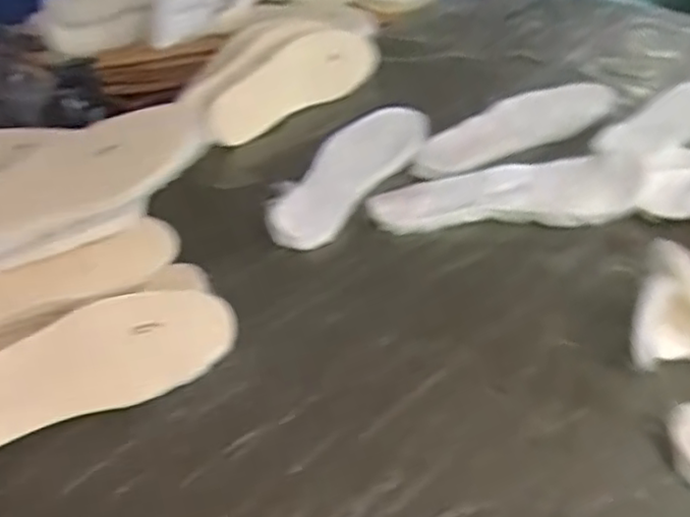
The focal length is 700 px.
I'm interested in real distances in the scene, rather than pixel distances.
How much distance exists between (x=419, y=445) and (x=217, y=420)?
0.157 meters

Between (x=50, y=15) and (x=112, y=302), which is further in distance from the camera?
(x=50, y=15)

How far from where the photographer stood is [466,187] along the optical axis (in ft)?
2.455

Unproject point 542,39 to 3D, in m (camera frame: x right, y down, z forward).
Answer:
(0.290, -0.321, 1.031)

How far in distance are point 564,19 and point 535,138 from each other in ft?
1.107

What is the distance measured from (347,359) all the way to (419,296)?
98 mm

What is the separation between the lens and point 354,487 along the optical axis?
0.487 meters

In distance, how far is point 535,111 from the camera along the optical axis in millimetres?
835

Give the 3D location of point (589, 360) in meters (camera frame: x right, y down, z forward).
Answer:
(0.194, 0.081, 0.558)

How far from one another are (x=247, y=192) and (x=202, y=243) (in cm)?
7.5

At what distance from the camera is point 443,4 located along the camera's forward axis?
1.166 m

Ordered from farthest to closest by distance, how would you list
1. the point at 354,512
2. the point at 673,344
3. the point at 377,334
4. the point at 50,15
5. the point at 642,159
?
the point at 50,15, the point at 642,159, the point at 377,334, the point at 673,344, the point at 354,512

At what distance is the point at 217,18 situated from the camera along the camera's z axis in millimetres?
1092

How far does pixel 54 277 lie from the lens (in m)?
0.599

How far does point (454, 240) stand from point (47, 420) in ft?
1.302

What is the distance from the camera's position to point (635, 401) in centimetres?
52.7

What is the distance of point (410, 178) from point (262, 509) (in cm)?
41.4

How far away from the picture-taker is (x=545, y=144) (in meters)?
0.814

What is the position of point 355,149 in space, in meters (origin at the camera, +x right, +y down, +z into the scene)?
(0.012, -0.125, 0.802)

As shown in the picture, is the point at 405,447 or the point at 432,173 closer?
the point at 405,447

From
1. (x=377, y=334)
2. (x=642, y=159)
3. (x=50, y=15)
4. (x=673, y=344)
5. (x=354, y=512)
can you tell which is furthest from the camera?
(x=50, y=15)

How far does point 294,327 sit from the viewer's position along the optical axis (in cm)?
63.0

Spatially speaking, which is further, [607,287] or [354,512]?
[607,287]
